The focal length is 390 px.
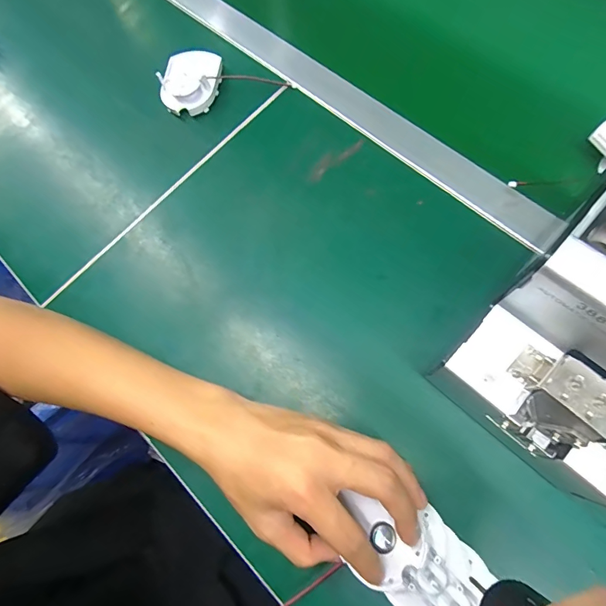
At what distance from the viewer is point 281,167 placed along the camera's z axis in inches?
15.71

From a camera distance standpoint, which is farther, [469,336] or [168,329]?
[168,329]

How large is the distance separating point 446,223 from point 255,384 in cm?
22.5

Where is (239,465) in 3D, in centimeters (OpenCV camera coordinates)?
(-4.2, 10.7, 25.9)

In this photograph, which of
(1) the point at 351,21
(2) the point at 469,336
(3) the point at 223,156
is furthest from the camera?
(1) the point at 351,21

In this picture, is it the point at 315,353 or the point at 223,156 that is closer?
the point at 315,353

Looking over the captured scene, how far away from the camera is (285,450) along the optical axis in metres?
0.252

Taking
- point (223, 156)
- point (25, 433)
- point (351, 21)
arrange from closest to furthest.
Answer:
point (25, 433) < point (223, 156) < point (351, 21)

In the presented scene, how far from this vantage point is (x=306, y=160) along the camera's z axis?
40.0cm

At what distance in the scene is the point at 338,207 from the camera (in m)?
0.382

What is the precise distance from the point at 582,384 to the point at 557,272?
0.226 ft

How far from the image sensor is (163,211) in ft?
1.322

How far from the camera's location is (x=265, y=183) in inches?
15.47

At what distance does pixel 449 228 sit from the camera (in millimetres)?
361

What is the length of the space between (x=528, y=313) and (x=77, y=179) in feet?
1.473

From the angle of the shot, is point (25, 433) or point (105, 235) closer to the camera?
point (25, 433)

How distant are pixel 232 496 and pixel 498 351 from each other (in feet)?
0.639

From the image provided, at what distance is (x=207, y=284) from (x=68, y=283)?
0.140 meters

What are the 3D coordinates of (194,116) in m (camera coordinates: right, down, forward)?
(-0.119, -0.205, 0.434)

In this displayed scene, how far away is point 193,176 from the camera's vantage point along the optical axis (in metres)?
0.410

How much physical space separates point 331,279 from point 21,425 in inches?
10.51

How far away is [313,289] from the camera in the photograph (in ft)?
1.188

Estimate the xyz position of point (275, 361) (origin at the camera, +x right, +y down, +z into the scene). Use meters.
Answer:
(-0.024, 0.051, 0.346)
